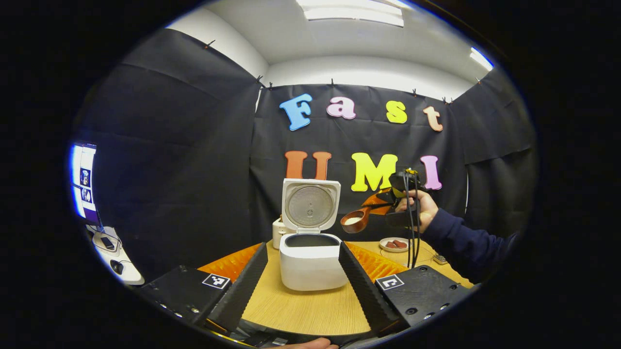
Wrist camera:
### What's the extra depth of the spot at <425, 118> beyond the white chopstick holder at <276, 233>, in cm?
About 22.0 centimeters.

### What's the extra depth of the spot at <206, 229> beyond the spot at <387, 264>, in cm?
About 58.6 centimeters.

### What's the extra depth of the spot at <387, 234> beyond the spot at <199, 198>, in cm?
About 23.2 centimeters.

